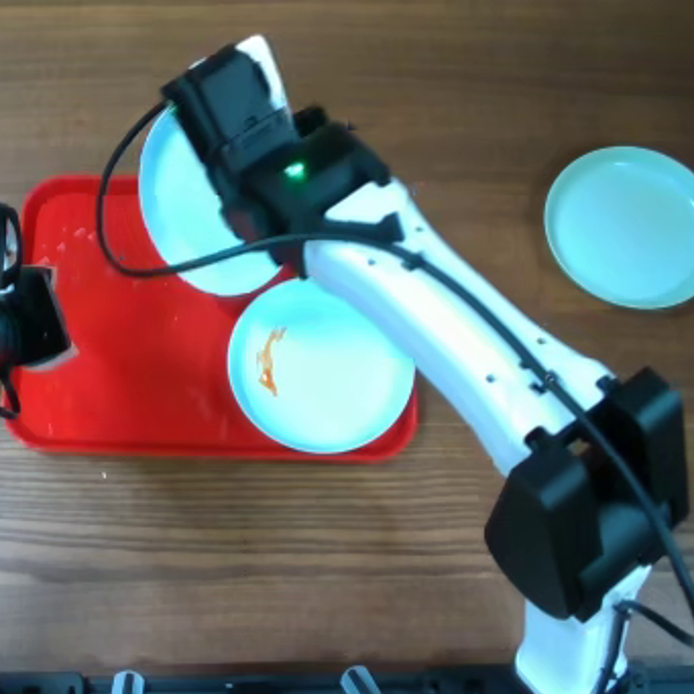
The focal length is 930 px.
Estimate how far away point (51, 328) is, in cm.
71.6
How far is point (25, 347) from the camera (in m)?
0.71
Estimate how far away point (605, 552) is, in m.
0.48
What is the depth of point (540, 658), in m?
0.64
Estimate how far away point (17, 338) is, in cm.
68.4
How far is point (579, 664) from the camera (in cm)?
59.0
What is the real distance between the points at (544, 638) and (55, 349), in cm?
40.4
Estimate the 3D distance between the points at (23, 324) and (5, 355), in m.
0.04
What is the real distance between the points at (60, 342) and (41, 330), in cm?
1.7
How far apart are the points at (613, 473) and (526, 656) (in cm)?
22.3
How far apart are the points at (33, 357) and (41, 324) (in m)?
0.03
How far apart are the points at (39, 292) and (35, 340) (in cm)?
3.8
